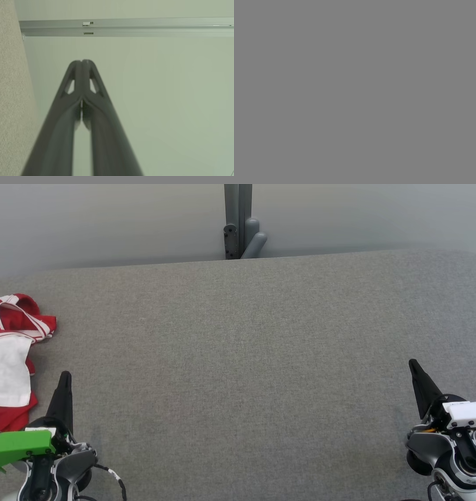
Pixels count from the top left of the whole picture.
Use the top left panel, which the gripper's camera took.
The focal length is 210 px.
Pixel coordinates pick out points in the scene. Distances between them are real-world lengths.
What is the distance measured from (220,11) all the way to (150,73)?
0.282 m

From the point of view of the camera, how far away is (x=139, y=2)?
1.975 ft

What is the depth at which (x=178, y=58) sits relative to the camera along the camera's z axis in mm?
745

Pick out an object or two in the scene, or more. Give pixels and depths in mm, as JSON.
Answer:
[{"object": "aluminium rail", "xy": [186, 27], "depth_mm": 669}]

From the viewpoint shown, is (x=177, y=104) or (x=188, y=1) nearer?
(x=188, y=1)

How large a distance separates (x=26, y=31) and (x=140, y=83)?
1.480ft

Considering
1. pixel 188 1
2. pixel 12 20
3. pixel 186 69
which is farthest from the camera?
pixel 186 69

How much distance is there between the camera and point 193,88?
829 millimetres

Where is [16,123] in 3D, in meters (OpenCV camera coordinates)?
(-0.180, 0.066, 0.367)

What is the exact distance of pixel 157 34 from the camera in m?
0.679

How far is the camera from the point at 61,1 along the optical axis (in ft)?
1.938

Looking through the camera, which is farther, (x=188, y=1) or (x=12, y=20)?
(x=188, y=1)

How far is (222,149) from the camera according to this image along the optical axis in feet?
3.426

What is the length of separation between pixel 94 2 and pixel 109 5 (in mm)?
45

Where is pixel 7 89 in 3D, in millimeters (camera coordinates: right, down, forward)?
(-179, 5, 326)

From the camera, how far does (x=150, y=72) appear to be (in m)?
0.776

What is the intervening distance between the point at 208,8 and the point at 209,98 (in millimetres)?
360

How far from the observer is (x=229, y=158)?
1079 millimetres
